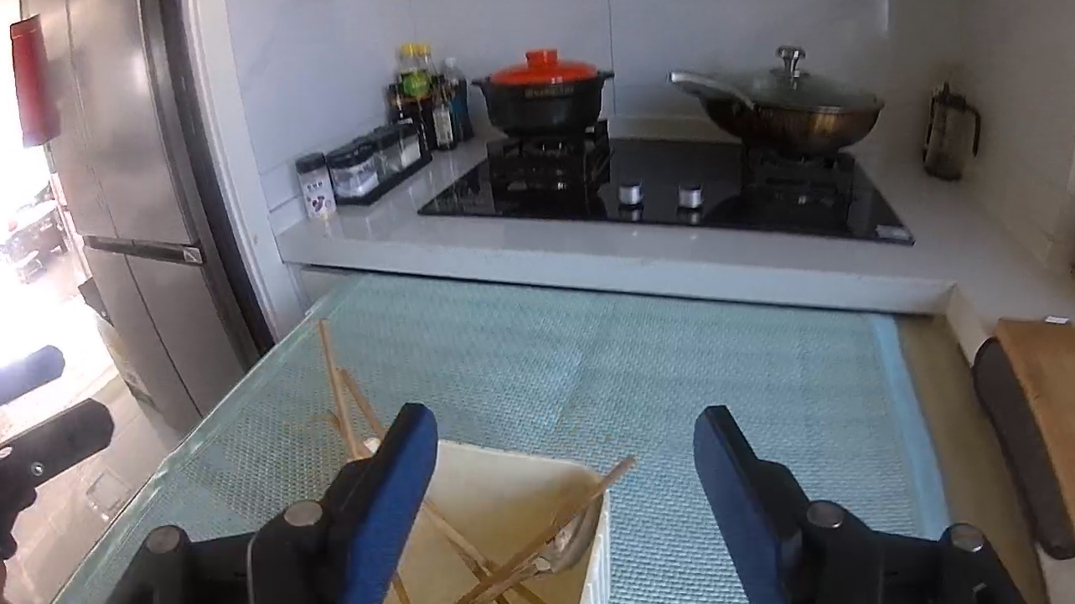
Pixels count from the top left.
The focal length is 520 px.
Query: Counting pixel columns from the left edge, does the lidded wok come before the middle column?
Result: no
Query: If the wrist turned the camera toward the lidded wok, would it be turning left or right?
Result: right
